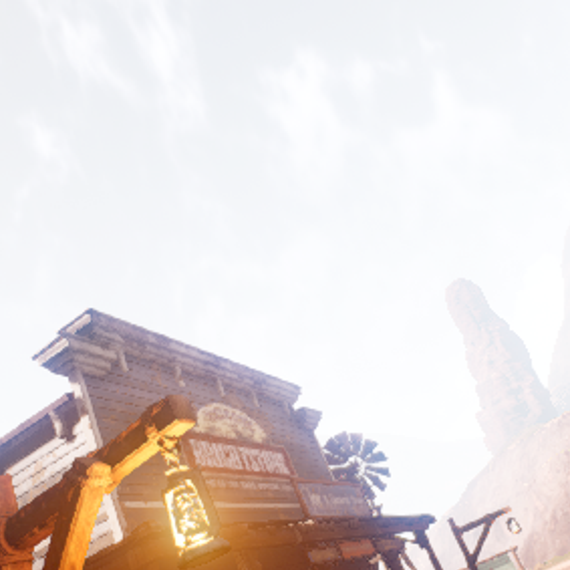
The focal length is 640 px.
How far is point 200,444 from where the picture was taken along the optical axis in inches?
540

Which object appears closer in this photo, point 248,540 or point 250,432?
point 248,540

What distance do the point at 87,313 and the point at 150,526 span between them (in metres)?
6.17

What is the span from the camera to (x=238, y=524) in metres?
8.63

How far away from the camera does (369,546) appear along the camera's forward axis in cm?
1316

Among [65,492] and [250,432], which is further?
[250,432]

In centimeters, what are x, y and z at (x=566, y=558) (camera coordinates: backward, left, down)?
(-4971, -2307, 2267)

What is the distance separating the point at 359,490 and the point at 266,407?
4.23 metres

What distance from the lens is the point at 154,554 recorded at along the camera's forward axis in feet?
24.0

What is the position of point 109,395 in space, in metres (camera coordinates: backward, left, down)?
(-11.98, 3.30, 2.18)

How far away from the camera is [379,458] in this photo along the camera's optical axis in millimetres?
24129

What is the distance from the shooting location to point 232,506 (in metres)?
13.3

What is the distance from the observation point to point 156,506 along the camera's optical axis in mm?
11130

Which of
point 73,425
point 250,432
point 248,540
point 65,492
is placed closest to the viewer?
point 65,492

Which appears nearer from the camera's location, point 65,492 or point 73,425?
point 65,492

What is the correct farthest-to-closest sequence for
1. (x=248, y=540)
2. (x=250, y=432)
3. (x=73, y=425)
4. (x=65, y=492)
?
(x=250, y=432)
(x=73, y=425)
(x=248, y=540)
(x=65, y=492)

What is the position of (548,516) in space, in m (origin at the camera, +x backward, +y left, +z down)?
(-57.34, -24.64, 21.97)

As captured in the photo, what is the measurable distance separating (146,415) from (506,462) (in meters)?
81.6

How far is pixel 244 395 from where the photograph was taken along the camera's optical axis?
56.1 ft

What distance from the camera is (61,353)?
37.4 feet

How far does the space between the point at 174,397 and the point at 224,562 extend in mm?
10251

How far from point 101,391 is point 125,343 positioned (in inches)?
61.2

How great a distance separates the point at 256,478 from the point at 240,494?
112 cm
